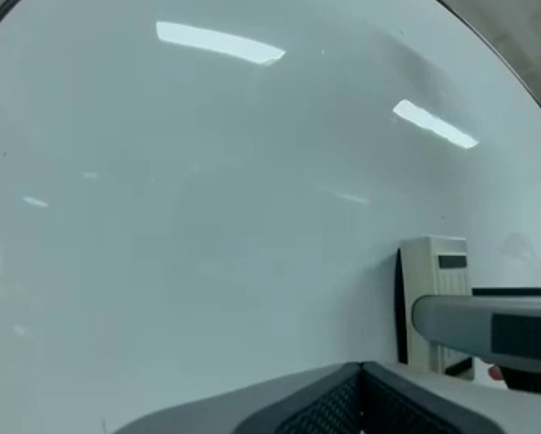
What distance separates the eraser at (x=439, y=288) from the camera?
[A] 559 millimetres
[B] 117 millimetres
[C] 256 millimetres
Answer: [B] 117 millimetres
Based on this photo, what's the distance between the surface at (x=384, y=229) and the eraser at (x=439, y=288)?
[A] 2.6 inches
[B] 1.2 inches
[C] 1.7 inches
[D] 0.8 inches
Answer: [A] 2.6 inches
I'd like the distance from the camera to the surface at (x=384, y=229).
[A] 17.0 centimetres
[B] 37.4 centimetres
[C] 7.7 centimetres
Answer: [A] 17.0 centimetres
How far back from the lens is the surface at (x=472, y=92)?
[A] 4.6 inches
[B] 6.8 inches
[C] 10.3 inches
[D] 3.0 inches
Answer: [C] 10.3 inches
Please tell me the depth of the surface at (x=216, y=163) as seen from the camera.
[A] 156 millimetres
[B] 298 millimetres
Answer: [A] 156 millimetres
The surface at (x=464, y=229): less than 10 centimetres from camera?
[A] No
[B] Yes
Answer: [A] No
